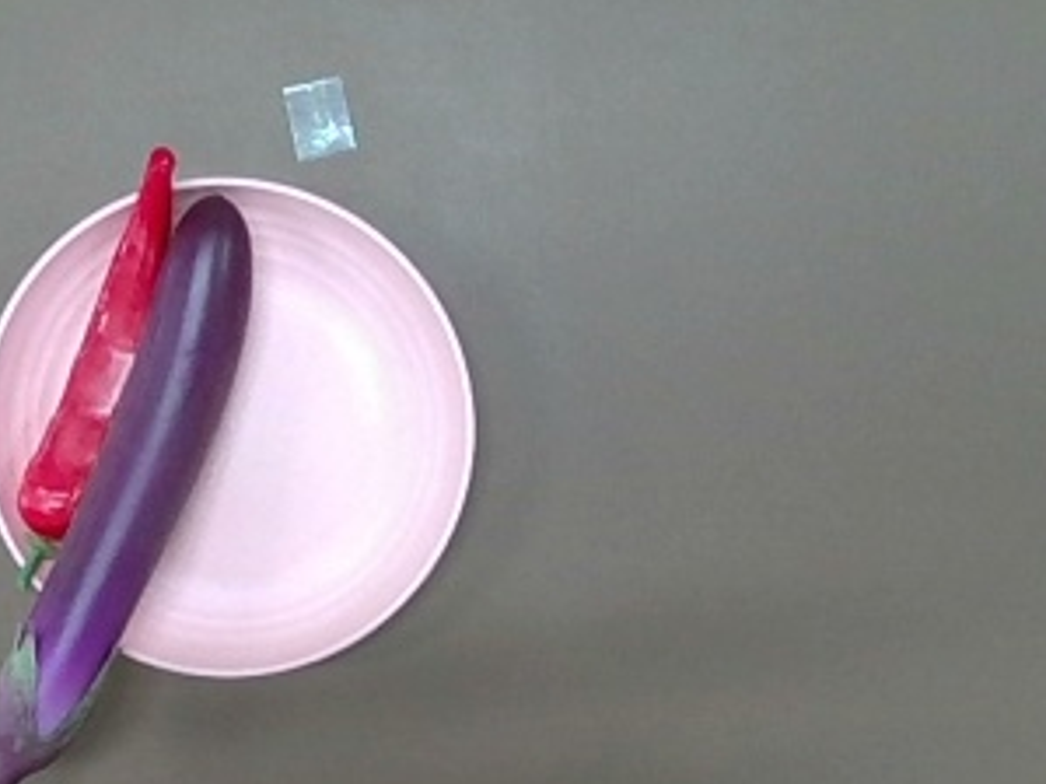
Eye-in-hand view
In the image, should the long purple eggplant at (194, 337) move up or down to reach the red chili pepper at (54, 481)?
Down.
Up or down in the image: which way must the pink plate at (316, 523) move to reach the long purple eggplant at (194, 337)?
Up.
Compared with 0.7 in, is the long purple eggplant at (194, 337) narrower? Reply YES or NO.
NO.
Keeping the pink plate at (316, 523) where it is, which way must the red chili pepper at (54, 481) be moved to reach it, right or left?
Right.
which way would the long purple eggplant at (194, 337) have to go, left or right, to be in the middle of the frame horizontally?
Right.
